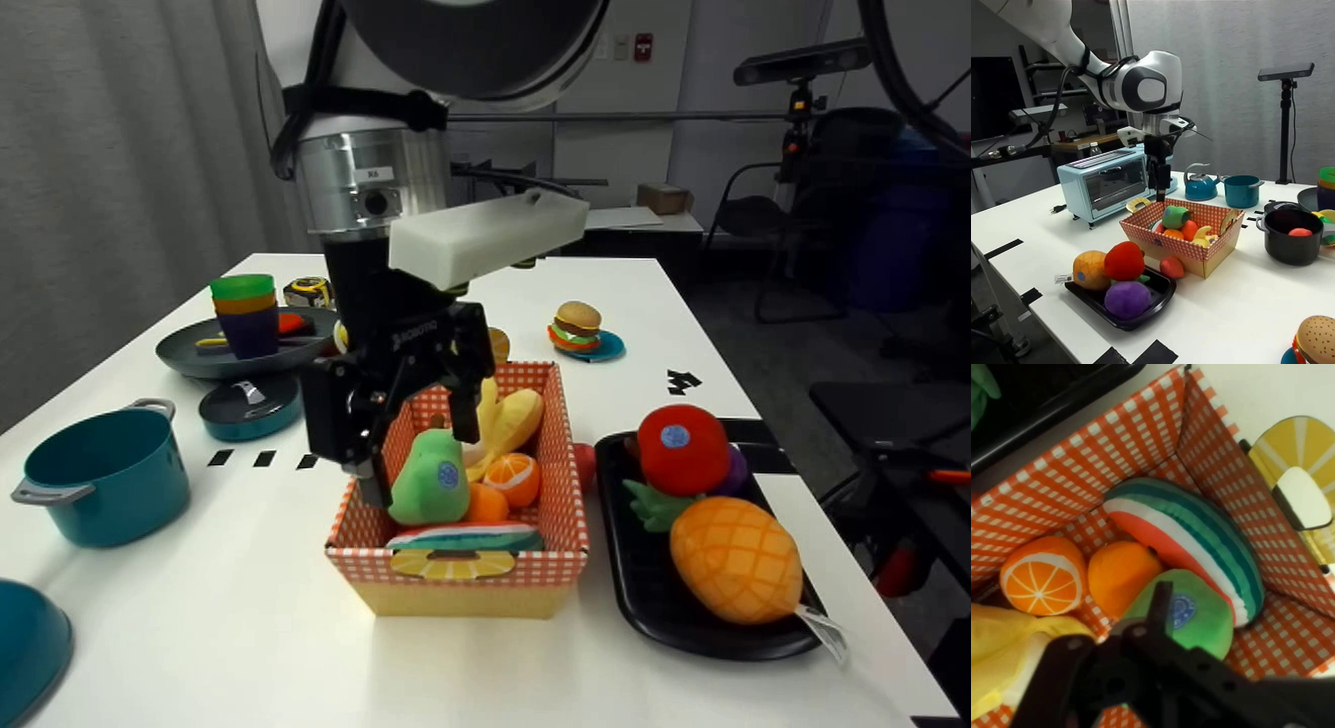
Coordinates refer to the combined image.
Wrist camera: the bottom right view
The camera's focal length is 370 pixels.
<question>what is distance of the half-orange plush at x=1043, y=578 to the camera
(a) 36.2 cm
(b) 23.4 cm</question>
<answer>b</answer>
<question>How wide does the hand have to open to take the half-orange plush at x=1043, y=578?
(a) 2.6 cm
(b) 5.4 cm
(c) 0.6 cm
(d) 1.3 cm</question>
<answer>b</answer>
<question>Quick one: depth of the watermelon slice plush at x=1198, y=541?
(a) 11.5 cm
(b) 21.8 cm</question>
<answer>b</answer>
